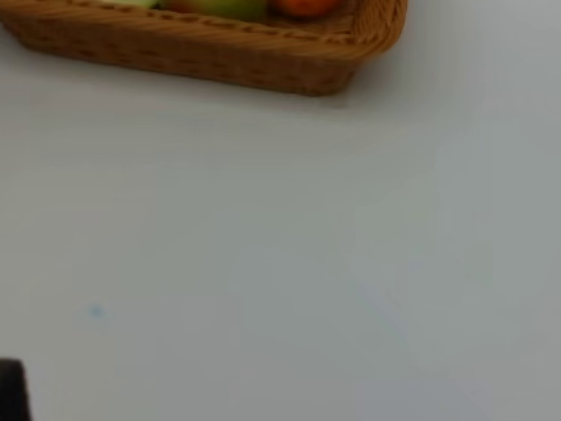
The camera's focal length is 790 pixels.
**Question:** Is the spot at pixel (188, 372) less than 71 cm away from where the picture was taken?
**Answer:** yes

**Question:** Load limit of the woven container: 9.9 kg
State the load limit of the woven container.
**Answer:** The load limit of the woven container is 9.9 kg.

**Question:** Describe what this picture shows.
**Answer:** A brown woven basket holding green and red-orange items that look like fruit or vegetables sits at the top of a mostly empty pale surface, with part of a dark object at the lower left edge.

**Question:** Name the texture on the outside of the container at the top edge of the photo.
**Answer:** woven, like wicker

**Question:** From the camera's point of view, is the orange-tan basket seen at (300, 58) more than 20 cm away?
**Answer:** yes

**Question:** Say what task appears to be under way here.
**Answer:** It may involve picking produce from or placing it into a container, but no grasp or movement is visible, so the task isn't clear.

